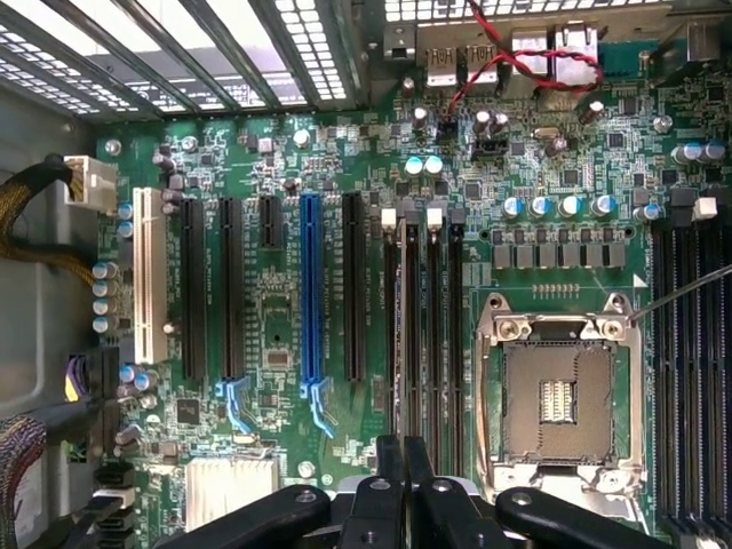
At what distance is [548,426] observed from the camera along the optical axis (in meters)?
0.21

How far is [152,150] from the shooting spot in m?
0.23

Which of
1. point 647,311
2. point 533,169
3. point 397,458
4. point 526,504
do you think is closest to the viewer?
point 526,504

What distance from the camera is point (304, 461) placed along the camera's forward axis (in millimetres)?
225

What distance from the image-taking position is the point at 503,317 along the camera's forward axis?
0.695 ft

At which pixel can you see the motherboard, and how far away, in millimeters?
[286, 172], 226 millimeters

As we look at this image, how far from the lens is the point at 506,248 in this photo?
0.694ft

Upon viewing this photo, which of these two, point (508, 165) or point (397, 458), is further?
point (508, 165)

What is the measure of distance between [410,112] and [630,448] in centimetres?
19.1

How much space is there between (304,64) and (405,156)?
0.07 m

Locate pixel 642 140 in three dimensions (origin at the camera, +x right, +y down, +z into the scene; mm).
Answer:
(130, -66, 209)

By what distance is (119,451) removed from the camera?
0.22 meters

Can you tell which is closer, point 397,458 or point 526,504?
point 526,504

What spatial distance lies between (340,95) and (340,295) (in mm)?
94

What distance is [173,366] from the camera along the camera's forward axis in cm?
23.1

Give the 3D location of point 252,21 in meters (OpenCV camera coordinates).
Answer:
(-0.037, -0.085, 0.146)

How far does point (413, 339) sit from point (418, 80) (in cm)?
12.5

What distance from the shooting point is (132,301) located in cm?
23.3
